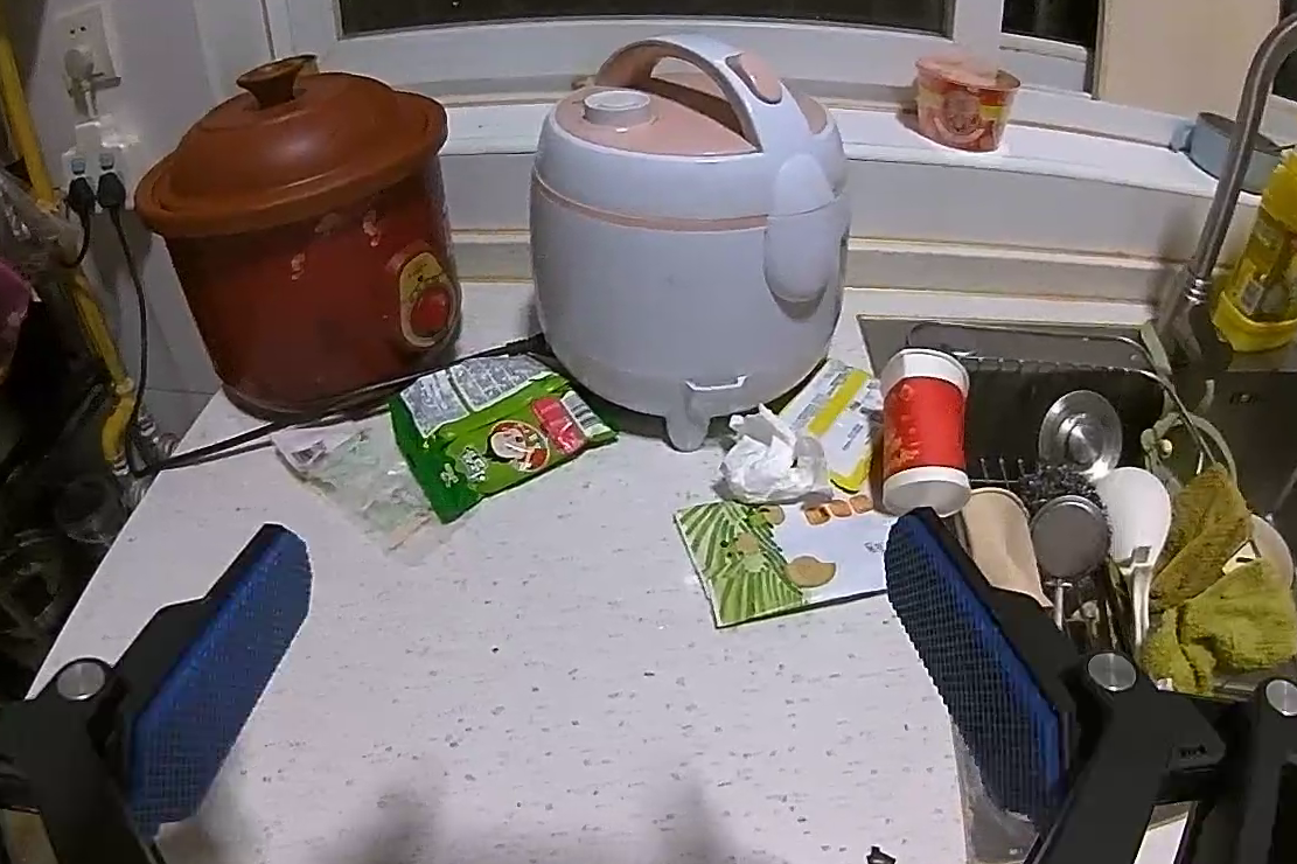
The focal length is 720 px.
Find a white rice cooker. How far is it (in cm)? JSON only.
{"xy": [691, 215], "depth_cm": 36.7}
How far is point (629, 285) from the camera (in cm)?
39.3
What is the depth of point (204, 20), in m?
0.55
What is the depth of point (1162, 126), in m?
0.59
